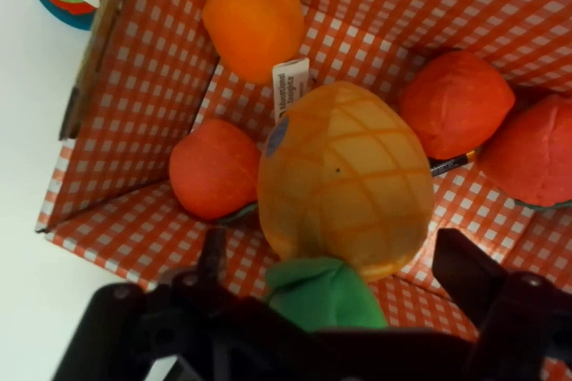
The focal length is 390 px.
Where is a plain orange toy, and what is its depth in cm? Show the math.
Pixel: (457, 98)
Edges: (426, 65), (483, 141)
Span in the image = sqrt((483 - 426)^2 + (141 - 65)^2) = 95 px
Real span: about 4.7 cm
Depth = focal length * real span / span in the image = 390 * 4.7 / 95 = 19.3 cm
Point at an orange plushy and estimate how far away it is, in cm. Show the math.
Pixel: (255, 28)
Edges: (213, 42), (301, 42)
Span in the image = 301 - 213 = 88 px
Real span: about 4.6 cm
Depth = focal length * real span / span in the image = 390 * 4.6 / 88 = 20.4 cm
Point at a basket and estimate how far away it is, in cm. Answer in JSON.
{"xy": [154, 82], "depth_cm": 19.1}
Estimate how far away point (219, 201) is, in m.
0.207
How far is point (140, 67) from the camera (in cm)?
17.6
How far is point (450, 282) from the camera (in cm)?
14.7
